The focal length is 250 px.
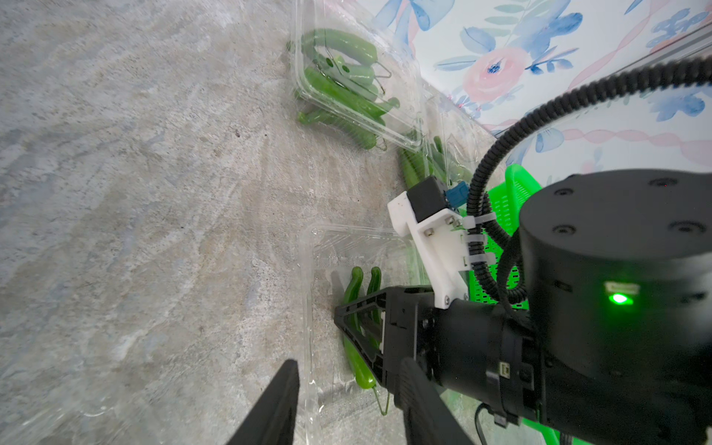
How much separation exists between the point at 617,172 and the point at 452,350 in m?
0.119

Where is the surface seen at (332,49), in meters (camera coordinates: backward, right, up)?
(-0.269, -0.020, 0.179)

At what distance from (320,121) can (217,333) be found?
0.711 feet

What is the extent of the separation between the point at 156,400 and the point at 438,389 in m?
0.180

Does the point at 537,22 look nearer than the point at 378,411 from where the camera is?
No

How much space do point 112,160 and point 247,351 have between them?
15.5 cm

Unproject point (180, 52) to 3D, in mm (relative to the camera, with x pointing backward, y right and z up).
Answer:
(-210, -143, 138)

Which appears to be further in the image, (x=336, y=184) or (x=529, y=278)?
(x=336, y=184)

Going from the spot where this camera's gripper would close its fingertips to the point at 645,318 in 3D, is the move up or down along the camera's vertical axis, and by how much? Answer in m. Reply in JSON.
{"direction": "up", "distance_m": 0.025}

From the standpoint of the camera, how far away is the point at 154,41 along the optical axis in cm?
19.9

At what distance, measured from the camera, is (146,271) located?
0.537ft

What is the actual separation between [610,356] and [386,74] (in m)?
0.317

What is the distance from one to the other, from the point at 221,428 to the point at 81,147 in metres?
0.196

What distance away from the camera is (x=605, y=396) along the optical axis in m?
0.110

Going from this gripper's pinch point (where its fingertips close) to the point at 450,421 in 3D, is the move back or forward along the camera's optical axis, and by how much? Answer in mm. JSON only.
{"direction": "back", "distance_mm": 32}

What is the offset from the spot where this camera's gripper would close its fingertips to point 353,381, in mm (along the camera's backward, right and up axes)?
(-143, 3, -88)

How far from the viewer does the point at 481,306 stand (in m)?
0.165

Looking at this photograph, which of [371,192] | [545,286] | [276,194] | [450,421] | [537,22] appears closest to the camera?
[450,421]

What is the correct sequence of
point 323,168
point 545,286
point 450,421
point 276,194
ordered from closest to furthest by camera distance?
point 450,421 → point 545,286 → point 276,194 → point 323,168

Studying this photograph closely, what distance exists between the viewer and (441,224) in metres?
0.188

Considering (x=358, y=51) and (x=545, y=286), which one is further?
(x=358, y=51)

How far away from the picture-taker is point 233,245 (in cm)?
20.0

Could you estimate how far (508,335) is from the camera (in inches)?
5.53

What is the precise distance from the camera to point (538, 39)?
1.540 ft

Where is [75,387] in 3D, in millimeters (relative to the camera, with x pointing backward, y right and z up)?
(-134, -149, -81)

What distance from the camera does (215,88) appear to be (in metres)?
0.221

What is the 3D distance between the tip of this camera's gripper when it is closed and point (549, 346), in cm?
8.9
